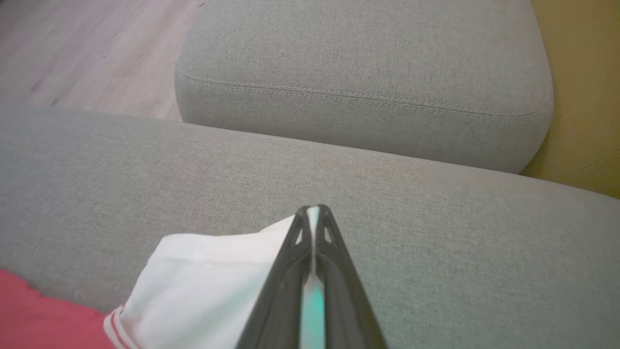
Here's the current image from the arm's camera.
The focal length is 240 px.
Q1. depth of the spot at pixel (x=61, y=148)
Measure in m. Digits only.
A1. 0.246

Q2. Need the closer of the spot at pixel (x=342, y=20) and the spot at pixel (x=78, y=22) to the camera.
A2. spot at pixel (x=342, y=20)

Q3. How far is the spot at pixel (x=102, y=147) located from the spot at pixel (x=342, y=20) in m? Digits only.
A3. 0.327

